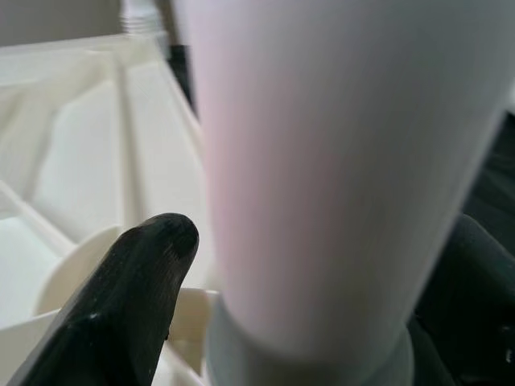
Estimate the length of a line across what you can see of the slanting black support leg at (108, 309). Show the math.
Physical size ≈ 1.9 cm
Edges: (80, 288), (161, 347)
Size in the image = √((161 - 80)² + (347 - 288)²) = 100 px
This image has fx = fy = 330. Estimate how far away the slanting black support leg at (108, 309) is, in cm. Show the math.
Distance = focal length · physical size / size in the image = 330 · 1.9 / 100 = 6.3 cm
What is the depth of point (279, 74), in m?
0.04
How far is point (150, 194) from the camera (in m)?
0.22
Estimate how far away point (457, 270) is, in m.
0.06
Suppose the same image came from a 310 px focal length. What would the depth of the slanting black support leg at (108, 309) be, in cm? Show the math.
Distance = focal length · physical size / size in the image = 310 · 1.9 / 100 = 5.9 cm
